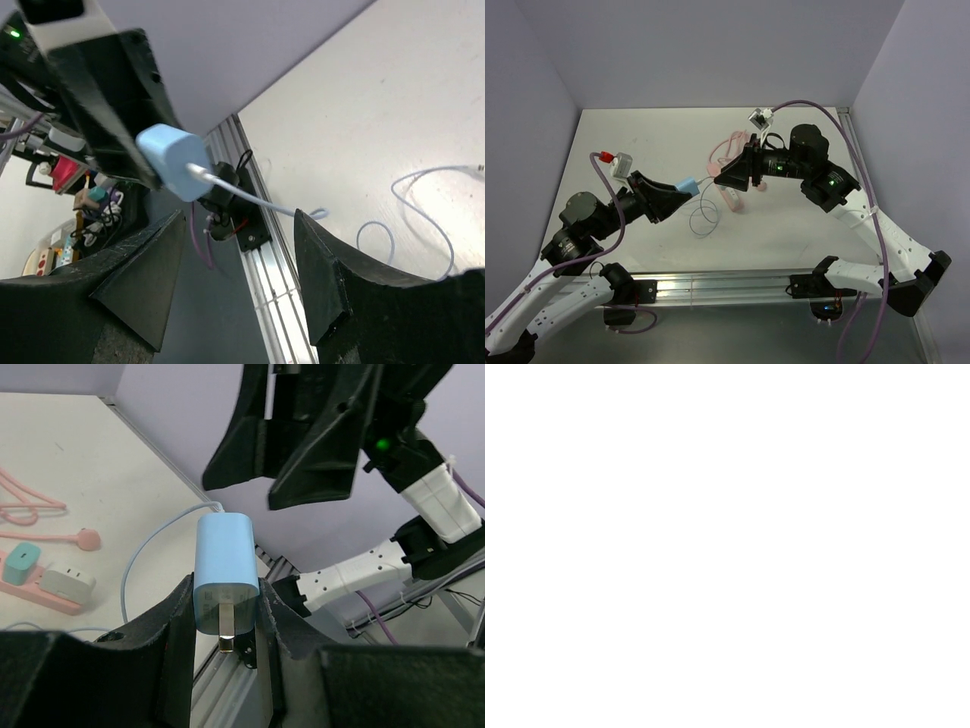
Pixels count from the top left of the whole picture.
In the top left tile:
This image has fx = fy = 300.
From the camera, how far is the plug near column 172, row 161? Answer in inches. 7.0
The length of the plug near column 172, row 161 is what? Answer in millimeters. 57
